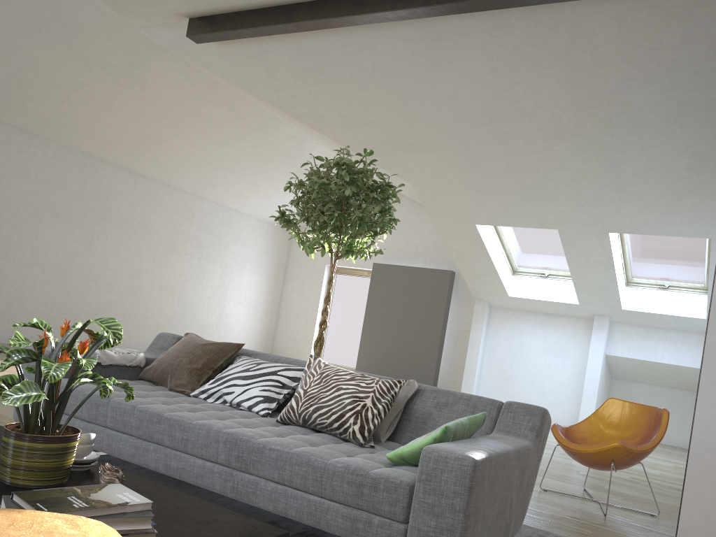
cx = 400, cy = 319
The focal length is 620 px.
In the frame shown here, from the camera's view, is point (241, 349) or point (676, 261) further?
point (676, 261)

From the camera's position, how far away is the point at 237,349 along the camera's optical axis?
11.4ft

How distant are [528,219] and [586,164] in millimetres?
1293

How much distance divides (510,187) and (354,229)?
367 cm

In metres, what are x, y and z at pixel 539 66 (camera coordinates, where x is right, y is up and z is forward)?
(1.18, 2.16, 5.27)

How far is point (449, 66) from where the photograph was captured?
5.60 meters

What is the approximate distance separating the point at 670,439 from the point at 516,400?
2.33 metres

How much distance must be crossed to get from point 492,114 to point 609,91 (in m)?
1.13

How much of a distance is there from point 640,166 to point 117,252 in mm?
7467

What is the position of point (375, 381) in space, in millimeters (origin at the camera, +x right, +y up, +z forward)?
(-117, -279, 2816)

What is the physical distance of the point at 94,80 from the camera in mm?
7294

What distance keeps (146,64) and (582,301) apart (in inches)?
249

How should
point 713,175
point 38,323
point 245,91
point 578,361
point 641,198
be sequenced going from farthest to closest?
1. point 578,361
2. point 245,91
3. point 641,198
4. point 713,175
5. point 38,323

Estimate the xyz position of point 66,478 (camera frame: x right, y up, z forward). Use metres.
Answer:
(-0.94, -0.45, 1.75)

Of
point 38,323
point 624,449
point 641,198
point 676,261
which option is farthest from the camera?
point 676,261

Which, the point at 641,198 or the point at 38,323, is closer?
the point at 38,323

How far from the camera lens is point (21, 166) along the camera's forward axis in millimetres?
8034

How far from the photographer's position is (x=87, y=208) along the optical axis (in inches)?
351

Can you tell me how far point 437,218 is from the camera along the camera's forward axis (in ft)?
26.3

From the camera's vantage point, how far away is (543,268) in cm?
905

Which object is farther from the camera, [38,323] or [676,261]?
[676,261]

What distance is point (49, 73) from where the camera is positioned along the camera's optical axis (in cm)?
705

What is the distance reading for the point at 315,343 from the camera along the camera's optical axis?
3.89 m
